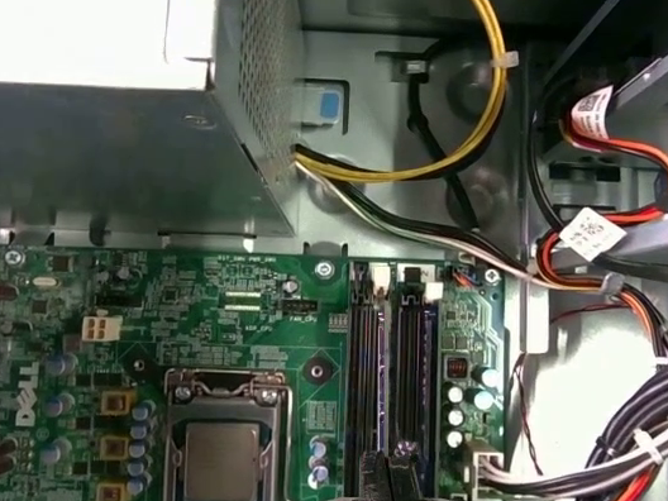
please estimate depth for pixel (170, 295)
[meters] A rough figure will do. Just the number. 0.22
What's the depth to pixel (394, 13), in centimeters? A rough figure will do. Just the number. 22
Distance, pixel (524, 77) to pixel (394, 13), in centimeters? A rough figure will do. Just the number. 7
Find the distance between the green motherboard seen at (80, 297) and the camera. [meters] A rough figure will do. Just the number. 0.22
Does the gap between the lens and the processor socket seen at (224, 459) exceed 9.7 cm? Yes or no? Yes.
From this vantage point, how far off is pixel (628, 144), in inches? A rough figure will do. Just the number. 6
